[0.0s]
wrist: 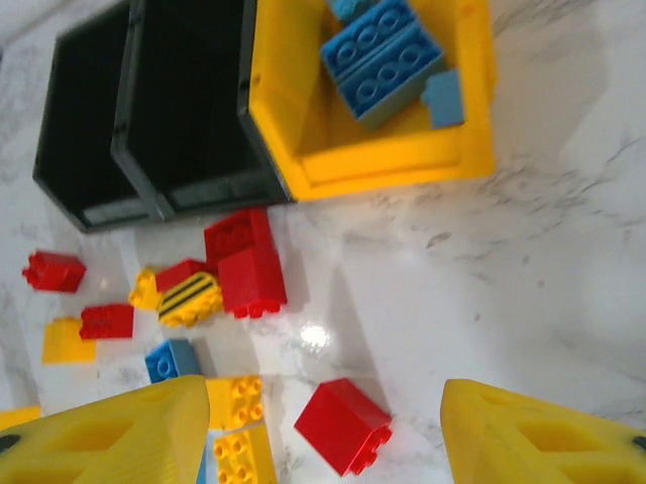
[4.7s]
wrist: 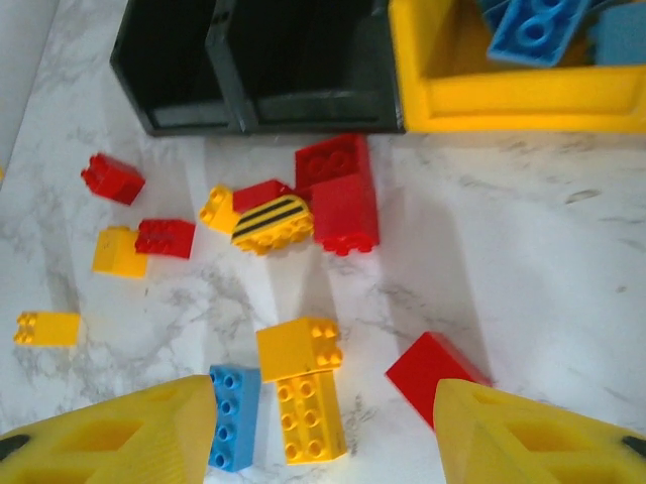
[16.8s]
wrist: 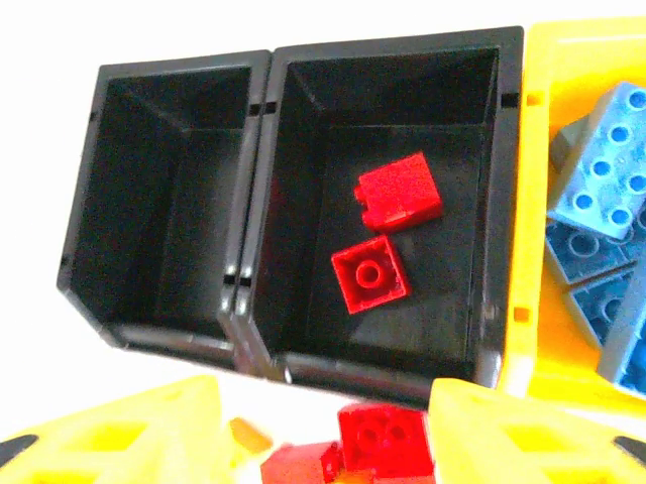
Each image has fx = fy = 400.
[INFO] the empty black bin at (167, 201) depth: 11.8 in
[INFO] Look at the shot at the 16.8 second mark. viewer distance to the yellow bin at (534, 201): 6.2 in
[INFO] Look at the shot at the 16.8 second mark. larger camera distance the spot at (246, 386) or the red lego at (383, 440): the spot at (246, 386)
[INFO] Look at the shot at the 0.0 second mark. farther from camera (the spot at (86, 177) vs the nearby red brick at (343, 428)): the spot at (86, 177)
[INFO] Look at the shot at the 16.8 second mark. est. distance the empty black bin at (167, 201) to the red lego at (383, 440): 8.8 in
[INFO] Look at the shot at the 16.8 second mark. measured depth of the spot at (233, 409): 10.6 in
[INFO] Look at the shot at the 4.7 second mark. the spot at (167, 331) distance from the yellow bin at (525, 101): 12.0 in
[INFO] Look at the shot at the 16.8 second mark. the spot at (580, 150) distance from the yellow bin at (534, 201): 2.0 in
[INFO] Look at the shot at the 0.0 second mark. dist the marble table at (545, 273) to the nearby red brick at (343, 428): 5.3 in
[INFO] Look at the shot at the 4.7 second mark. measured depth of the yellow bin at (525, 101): 7.5 in
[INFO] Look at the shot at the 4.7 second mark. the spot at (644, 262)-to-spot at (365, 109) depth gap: 2.0 in
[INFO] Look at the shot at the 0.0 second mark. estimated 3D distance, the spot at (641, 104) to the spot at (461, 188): 3.7 in
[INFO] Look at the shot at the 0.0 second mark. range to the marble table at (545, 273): 8.1 in
